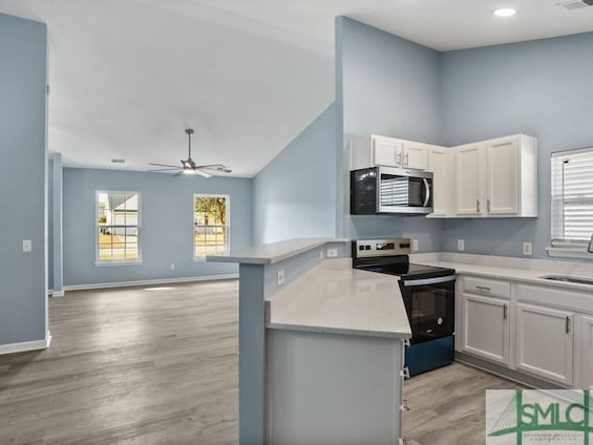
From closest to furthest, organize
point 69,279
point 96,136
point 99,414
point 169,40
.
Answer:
point 99,414
point 169,40
point 96,136
point 69,279

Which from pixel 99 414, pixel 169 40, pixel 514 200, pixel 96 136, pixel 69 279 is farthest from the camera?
pixel 69 279

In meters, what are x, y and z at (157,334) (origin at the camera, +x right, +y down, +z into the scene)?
(-1.65, 1.32, 4.10)

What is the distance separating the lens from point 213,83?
4.79 metres

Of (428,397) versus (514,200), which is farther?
(514,200)

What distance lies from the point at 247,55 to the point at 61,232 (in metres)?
4.70

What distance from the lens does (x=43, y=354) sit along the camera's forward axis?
3.41 metres

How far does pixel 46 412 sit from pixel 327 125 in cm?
525

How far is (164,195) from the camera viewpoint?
7746 millimetres

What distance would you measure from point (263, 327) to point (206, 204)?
23.3 ft

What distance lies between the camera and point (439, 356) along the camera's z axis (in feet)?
10.2

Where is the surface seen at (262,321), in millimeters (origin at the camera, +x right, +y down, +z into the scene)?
(-155, 450, 1591)

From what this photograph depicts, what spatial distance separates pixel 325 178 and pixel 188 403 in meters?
4.27

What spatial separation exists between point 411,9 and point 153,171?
6.08m

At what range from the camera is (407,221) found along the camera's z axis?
3735mm

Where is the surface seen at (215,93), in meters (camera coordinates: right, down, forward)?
(-1.17, -1.85, 5.01)

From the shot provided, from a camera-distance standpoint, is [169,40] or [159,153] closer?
[169,40]

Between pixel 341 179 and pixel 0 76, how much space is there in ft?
11.5

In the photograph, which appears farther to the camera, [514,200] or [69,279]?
[69,279]

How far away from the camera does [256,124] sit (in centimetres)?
603

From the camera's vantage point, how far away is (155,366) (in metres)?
3.16

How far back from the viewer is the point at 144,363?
3.23 meters

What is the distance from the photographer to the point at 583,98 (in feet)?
9.91
